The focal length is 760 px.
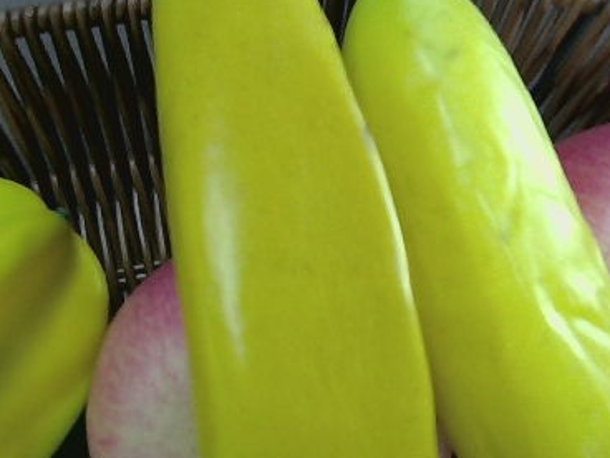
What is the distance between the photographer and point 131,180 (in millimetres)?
223

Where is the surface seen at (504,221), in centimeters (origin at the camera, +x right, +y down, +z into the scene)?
(3.5, -0.1, 13.9)

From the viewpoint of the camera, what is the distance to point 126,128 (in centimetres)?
21.4

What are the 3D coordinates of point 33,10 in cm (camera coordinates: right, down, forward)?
(-6.7, -5.4, 18.5)

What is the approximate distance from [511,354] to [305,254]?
0.047m

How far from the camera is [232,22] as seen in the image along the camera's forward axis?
0.122 m

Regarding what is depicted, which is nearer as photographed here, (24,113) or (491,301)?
(491,301)

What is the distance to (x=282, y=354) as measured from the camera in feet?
0.355

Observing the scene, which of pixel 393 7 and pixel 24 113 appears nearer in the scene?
pixel 393 7

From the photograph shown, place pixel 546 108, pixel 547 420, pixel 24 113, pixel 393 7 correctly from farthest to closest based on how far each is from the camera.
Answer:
pixel 546 108, pixel 24 113, pixel 393 7, pixel 547 420

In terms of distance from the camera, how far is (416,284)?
144 mm

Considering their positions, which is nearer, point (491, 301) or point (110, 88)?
point (491, 301)

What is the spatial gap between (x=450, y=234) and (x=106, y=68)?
0.357 feet

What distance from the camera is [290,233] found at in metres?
0.110

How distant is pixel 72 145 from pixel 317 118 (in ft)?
0.388

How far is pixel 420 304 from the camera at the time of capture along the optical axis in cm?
14.4

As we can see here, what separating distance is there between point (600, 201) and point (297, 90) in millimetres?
83

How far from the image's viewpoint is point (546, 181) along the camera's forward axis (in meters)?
0.145

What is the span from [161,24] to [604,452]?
0.104 meters

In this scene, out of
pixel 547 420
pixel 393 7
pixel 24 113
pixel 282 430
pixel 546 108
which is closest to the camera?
pixel 282 430

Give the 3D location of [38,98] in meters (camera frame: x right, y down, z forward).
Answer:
(-0.072, -0.035, 0.201)

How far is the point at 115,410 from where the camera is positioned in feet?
0.514
